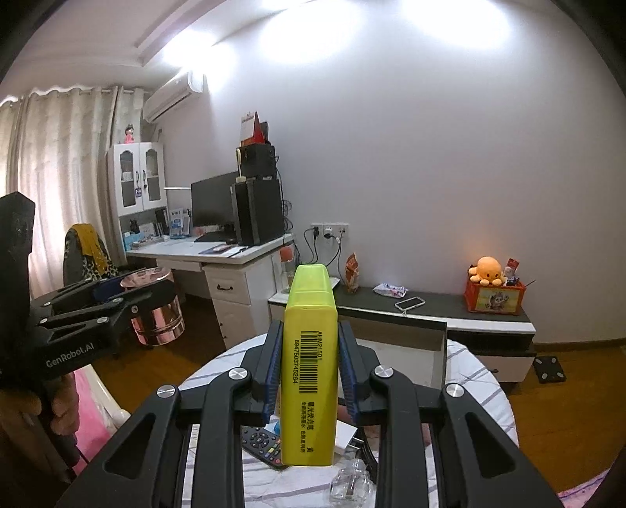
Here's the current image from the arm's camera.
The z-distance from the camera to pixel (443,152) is 104 centimeters.
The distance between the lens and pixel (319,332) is 10 centimeters.
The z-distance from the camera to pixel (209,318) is 204 centimeters.
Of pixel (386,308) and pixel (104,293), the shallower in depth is pixel (104,293).
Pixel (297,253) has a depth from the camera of 162 centimeters.
